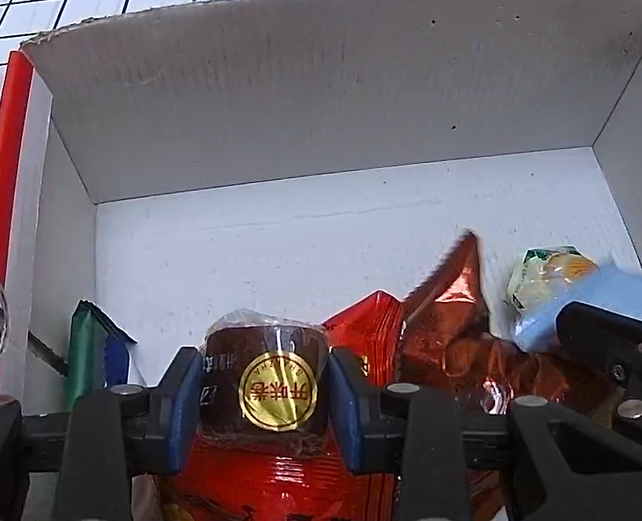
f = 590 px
i need the depth for point <230, 81>
Roughly is fine. 9 inches
Could you estimate how far point <1, 125> is from the camera? Roughly is fine. 7 inches
Along the optical axis, what's the offset from point <442, 440> to point <581, 179>? Roughly is fine. 8 inches
What distance separates point <158, 299> from the camera? Roughly is fine. 10 inches
Given point <281, 301> and point <211, 71>, return the one closer to the camera. Point <211, 71>
Distance between point <442, 440> and point <211, 71> please
Roughly is fine. 7 inches
